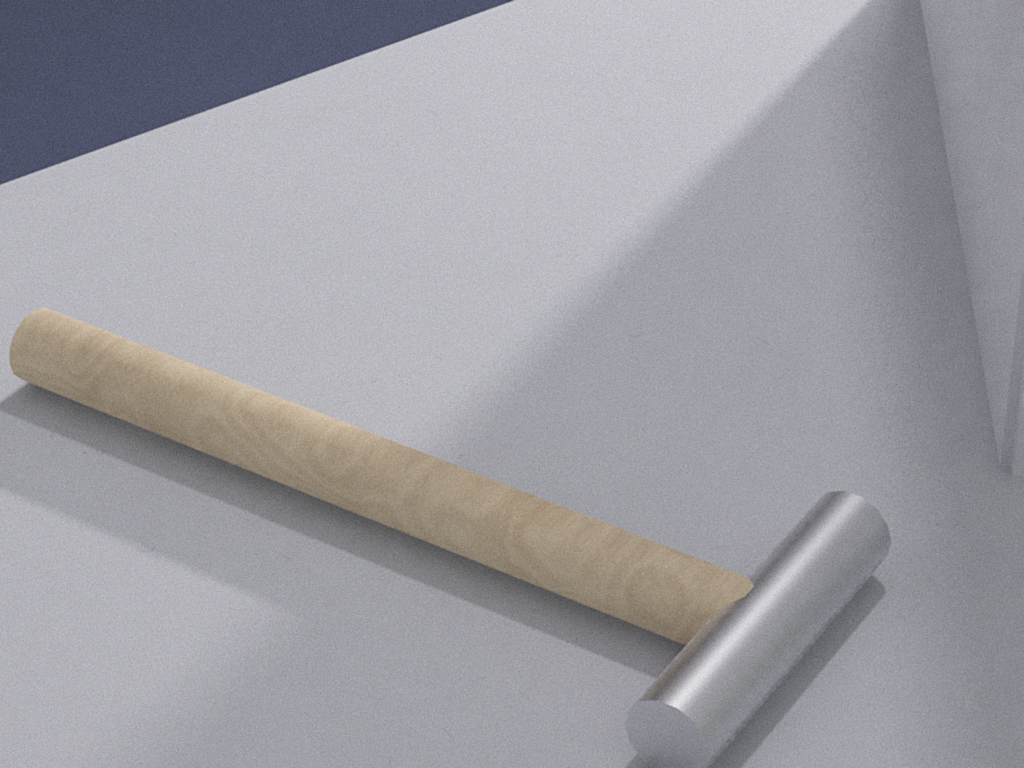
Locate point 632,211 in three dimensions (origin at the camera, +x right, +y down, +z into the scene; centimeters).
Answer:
(4.3, -6.2, 103.5)

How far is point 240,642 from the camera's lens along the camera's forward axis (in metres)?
0.844

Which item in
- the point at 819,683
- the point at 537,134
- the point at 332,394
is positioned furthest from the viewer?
the point at 537,134

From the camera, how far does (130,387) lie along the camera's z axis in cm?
91.4

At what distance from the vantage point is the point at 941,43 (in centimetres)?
108.7

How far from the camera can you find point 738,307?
3.231 feet

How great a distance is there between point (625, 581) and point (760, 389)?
0.440 ft

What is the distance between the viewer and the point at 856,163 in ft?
3.482

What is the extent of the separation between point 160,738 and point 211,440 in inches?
4.82

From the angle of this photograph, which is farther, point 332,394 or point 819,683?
point 332,394

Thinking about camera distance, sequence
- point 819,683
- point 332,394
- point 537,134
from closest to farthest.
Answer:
point 819,683 < point 332,394 < point 537,134

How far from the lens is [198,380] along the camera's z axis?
2.979 ft

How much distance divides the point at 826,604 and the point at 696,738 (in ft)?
0.229

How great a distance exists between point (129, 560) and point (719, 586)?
0.601 feet

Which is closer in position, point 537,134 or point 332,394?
point 332,394

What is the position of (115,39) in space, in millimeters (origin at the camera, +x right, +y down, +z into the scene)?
(-419, -364, 3040)

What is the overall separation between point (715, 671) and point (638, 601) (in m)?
0.047

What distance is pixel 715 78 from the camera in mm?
1113

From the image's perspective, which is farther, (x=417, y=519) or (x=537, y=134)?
(x=537, y=134)

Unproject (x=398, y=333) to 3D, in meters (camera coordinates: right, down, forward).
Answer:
(-0.038, -0.017, 0.973)

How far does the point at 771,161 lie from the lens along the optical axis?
3.487ft

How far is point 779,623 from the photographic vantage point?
812 mm

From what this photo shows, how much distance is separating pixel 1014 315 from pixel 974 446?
0.180ft
